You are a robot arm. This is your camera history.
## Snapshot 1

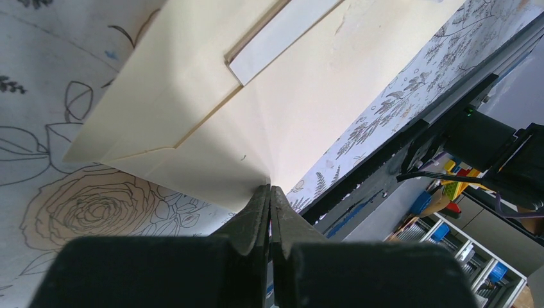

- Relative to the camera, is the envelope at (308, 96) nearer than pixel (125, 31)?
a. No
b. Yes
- a.
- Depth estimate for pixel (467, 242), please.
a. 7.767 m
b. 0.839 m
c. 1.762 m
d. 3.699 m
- d.
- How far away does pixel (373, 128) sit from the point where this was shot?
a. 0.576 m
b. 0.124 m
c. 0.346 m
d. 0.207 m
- d.
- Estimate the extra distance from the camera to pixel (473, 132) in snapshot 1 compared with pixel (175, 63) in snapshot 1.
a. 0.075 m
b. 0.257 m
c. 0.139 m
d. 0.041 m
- b.
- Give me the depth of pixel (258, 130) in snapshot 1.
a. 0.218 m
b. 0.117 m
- b.
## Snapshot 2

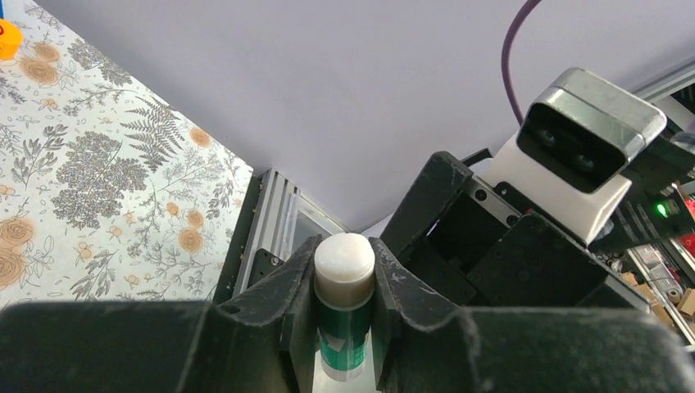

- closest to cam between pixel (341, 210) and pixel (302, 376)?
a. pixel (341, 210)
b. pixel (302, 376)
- b.
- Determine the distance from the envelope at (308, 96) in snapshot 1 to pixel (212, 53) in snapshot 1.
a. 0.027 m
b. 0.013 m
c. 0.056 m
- c.
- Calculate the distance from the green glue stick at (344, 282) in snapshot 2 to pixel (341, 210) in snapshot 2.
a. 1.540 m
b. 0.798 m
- b.
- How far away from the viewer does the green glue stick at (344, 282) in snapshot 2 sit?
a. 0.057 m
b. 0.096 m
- b.
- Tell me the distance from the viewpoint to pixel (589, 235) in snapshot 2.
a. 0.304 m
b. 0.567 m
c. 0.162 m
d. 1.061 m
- c.
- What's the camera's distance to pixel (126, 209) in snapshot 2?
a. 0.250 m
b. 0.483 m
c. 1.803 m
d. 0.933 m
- b.
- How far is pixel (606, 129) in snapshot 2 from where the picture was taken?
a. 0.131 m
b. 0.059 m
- a.
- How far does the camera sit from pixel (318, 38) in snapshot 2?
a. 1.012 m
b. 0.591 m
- b.
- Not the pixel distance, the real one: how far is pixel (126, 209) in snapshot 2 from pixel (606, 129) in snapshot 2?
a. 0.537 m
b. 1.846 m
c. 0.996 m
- a.
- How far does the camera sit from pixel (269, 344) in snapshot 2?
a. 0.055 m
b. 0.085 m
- a.
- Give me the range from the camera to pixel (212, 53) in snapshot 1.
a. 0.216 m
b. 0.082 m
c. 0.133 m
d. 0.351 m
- b.
